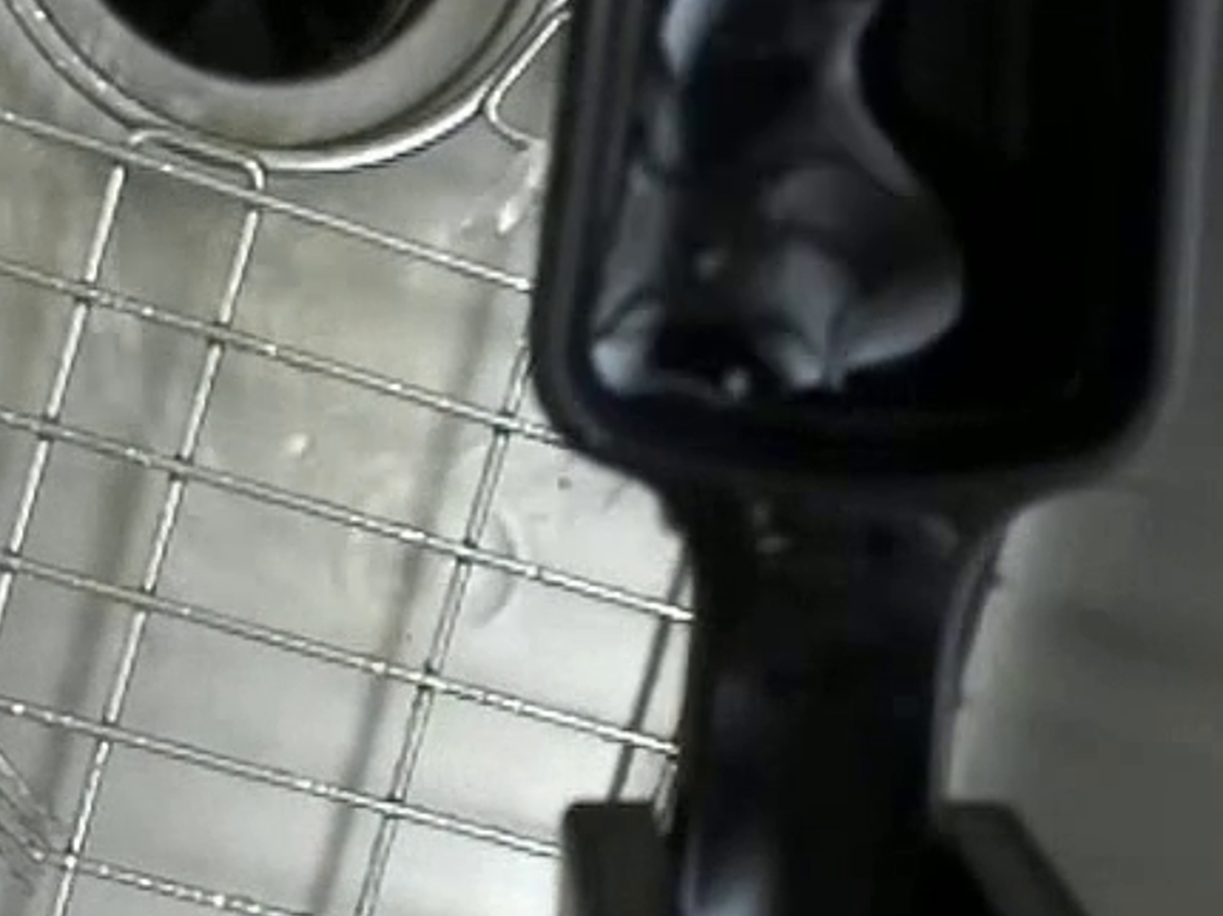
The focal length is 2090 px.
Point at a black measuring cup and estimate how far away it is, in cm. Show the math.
Location: (885, 123)
Opposite edges: (547, 408), (1095, 473)
Span in the image = sqrt((1095 - 547)**2 + (473 - 408)**2) = 552 px
True span ~ 3.9 cm
Depth = focal length * true span / span in the image = 2090 * 3.9 / 552 = 14.8 cm
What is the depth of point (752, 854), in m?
0.156
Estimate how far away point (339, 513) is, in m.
0.422
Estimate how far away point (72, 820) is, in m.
0.423
